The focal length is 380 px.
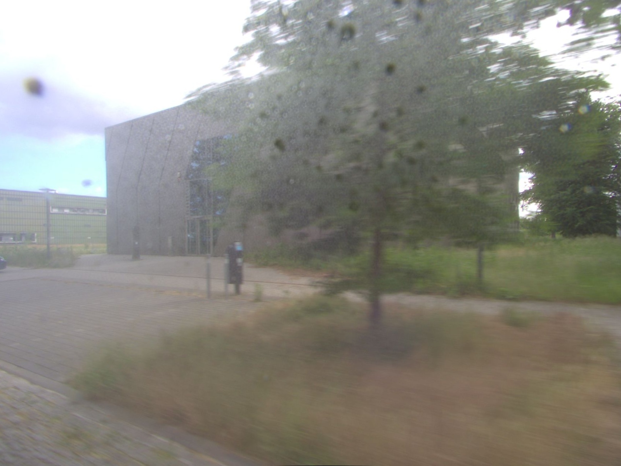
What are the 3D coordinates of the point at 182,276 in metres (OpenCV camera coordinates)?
(-4.84, 1.58, 14.53)

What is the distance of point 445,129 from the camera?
3.40m

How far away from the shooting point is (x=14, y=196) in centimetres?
7188

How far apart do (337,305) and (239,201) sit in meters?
3.76

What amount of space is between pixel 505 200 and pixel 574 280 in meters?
4.83

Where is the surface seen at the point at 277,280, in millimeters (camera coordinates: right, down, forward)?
(-1074, 1510, 12602)

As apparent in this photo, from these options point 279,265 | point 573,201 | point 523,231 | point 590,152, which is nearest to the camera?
point 590,152

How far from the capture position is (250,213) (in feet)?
15.5

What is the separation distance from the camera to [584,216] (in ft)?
134

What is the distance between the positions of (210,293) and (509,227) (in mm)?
7295

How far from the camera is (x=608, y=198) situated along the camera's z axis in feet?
131

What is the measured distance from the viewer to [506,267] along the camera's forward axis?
10.7m

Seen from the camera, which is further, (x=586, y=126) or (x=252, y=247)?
(x=252, y=247)

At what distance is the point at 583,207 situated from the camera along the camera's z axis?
129 feet

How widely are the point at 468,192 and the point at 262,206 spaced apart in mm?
2595

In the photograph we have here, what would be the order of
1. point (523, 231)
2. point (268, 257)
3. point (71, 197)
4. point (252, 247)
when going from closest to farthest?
1. point (523, 231)
2. point (268, 257)
3. point (252, 247)
4. point (71, 197)

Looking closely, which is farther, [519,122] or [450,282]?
[450,282]

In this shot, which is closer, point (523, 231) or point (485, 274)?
point (523, 231)

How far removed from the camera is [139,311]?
27.4 feet

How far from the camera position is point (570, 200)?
39759mm

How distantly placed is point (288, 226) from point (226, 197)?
1864 inches

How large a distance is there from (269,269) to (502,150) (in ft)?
42.9

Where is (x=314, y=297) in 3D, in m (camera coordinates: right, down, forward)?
(0.09, 1.33, 8.08)
